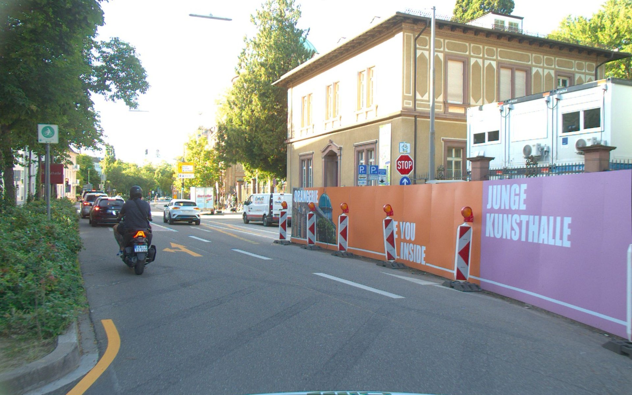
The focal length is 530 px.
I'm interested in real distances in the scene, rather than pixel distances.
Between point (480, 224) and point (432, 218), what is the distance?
2.13m

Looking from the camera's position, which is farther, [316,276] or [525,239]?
[316,276]

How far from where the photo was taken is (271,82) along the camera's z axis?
142 ft

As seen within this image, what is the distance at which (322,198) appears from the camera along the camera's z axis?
1776 centimetres

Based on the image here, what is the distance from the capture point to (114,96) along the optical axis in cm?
2208

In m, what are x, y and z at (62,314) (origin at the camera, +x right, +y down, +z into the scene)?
(-2.58, 1.14, 5.30)

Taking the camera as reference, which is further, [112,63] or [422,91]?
[422,91]

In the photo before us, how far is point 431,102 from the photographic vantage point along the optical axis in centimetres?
2449

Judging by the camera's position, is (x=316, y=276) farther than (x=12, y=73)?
No

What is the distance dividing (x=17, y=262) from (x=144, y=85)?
16545 millimetres

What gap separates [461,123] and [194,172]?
36044 millimetres

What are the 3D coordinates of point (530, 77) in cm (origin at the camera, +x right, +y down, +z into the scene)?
(1207, -640, 3065)

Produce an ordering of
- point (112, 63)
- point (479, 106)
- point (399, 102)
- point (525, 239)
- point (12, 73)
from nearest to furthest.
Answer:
point (525, 239)
point (12, 73)
point (112, 63)
point (399, 102)
point (479, 106)

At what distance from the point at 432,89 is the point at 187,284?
18.0m

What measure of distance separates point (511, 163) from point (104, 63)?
17.2 m

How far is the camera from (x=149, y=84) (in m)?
22.6

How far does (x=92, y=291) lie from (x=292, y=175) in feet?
108

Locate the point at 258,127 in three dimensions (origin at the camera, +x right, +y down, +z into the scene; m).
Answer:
(-4.95, -5.08, 42.24)

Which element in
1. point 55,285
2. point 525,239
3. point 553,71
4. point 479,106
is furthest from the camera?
point 553,71

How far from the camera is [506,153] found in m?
22.7

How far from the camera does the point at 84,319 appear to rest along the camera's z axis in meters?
6.45

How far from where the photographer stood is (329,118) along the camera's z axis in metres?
35.5

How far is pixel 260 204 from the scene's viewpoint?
108ft
